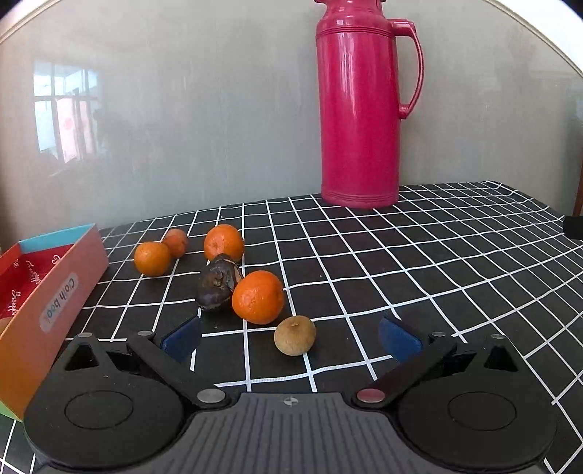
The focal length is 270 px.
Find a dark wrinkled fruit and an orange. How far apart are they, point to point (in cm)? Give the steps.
Dark wrinkled fruit: pixel (217, 282), depth ≈ 21.4 cm
Orange: pixel (258, 296), depth ≈ 18.7 cm
Difference in the image plane ≈ 3.7 cm
Depth difference = 21.4 - 18.7 = 2.7 cm
Distance = √(difference in the image plane² + depth difference²) = √(3.7² + 2.7²) = 4.6 cm
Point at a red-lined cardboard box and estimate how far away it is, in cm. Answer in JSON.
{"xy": [67, 265], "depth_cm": 19.9}
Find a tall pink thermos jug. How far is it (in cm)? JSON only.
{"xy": [361, 109], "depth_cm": 34.5}
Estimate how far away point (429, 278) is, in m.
0.238
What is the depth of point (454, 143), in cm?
50.4
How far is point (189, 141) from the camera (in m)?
0.421
